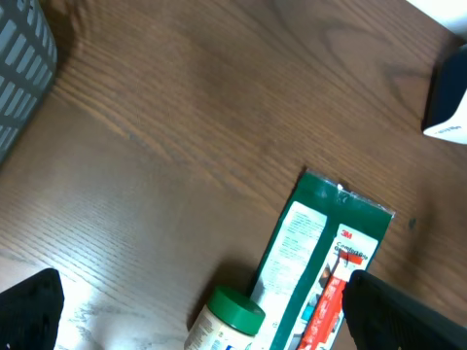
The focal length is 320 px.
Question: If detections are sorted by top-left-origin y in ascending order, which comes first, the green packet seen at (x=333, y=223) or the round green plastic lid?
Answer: the green packet

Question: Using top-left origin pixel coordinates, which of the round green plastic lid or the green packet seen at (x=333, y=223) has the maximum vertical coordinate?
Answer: the round green plastic lid

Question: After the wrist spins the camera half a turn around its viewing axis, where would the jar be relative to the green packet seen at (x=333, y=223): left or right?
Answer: right

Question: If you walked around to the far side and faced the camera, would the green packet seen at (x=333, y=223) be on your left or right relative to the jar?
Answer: left

